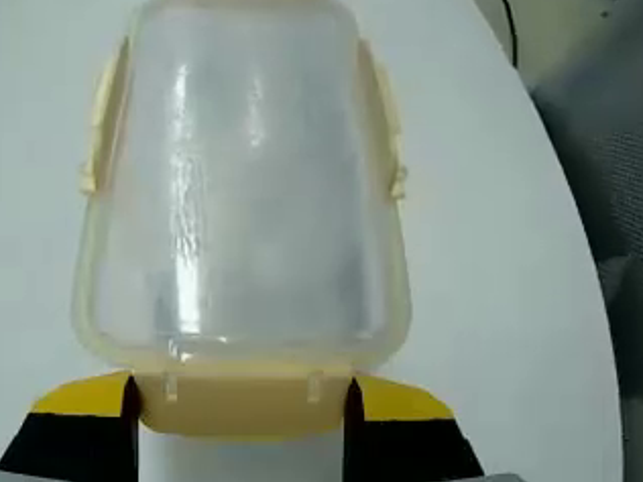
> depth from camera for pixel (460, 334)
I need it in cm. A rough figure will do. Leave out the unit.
23
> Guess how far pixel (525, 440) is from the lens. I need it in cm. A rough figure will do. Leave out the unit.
21
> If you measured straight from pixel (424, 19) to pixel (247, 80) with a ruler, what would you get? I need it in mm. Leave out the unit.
237
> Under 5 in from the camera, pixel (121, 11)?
No
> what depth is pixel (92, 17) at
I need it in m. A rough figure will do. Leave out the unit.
0.31
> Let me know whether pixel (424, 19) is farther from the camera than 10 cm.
Yes
